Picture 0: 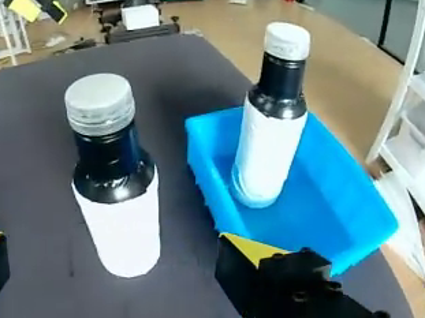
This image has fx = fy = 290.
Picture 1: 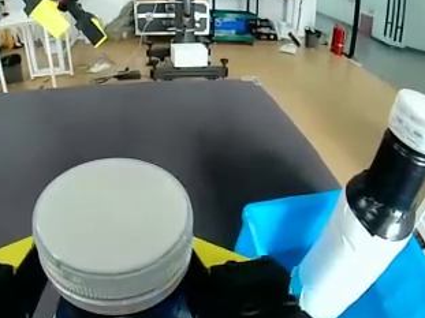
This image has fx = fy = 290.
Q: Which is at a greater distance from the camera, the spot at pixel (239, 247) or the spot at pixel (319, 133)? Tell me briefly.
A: The spot at pixel (319, 133) is deeper.
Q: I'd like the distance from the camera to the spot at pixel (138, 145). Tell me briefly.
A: It's about 42.1 cm away.
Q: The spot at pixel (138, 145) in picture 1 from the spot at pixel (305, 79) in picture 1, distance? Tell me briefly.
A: Around 272.3 cm.
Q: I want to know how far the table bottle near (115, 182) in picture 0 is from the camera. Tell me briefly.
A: Around 17.7 cm.
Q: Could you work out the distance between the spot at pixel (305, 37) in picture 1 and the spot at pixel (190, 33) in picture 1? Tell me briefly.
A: That's roughly 234.6 cm.
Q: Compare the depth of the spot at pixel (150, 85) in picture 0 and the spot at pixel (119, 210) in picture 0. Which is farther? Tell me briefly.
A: It would be the spot at pixel (150, 85) in picture 0.
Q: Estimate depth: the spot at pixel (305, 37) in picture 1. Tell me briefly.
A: Roughly 389.8 cm from the viewpoint.
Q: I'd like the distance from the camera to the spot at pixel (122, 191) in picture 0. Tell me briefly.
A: Around 18.0 cm.
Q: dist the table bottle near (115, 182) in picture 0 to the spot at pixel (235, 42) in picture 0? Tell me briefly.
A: About 256.2 cm.
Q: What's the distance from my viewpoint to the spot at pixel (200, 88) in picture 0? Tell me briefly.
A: Roughly 52.6 cm from the viewpoint.
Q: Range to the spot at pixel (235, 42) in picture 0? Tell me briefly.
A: It's about 249.2 cm away.
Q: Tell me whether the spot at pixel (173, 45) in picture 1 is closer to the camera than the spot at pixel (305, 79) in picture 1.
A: Yes.
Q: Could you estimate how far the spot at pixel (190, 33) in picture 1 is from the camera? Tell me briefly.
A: Roughly 233.8 cm from the viewpoint.
